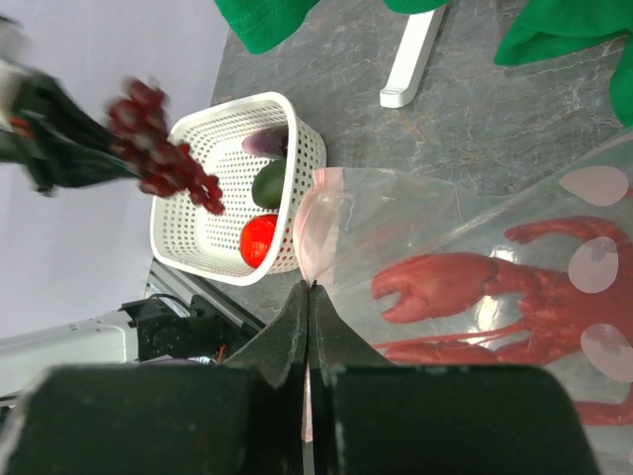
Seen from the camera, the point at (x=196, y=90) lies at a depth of 809 millimetres.
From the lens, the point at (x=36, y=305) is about 721 millimetres away.
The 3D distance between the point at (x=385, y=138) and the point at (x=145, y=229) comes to 588 millimetres.
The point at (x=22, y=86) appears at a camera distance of 326 millimetres.
